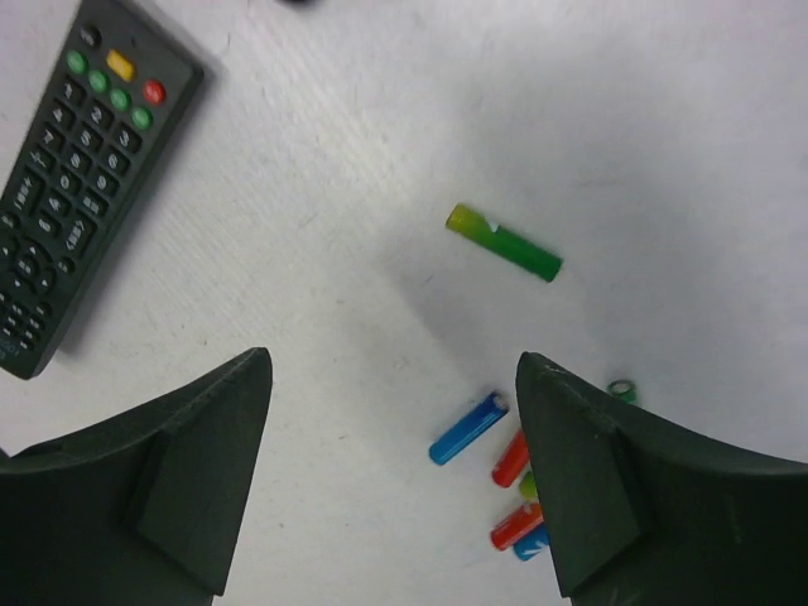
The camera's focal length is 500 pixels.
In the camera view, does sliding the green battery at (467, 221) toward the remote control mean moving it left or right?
Left.
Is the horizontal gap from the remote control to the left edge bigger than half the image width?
No.
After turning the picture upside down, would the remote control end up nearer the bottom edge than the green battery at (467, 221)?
Yes.
